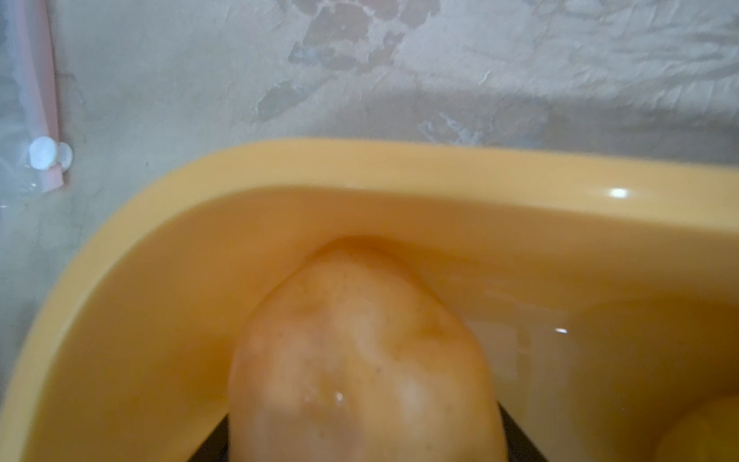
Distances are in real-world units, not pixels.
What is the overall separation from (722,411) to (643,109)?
9.2 centimetres

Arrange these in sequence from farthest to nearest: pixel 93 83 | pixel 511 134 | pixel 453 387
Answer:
1. pixel 93 83
2. pixel 511 134
3. pixel 453 387

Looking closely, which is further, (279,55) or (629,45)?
(279,55)

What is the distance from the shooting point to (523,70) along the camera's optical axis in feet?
0.401

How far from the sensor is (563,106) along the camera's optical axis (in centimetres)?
11.7

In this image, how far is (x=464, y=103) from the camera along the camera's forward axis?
12.5 centimetres

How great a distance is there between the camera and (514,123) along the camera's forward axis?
0.391 ft

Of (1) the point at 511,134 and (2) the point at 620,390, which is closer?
(2) the point at 620,390

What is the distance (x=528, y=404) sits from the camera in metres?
0.101

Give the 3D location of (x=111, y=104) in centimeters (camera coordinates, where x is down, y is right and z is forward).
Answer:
(-6.3, -13.8, 16.0)

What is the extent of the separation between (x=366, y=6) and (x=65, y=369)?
0.515 feet

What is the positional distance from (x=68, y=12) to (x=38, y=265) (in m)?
0.139

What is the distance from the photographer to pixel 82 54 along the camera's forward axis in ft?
0.558

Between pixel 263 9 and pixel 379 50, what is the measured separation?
0.066 meters

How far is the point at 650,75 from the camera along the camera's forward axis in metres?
0.113

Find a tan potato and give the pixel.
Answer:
(360,376)

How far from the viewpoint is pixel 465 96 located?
125mm

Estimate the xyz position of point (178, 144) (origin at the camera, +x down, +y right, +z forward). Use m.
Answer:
(-0.040, -0.094, 0.148)
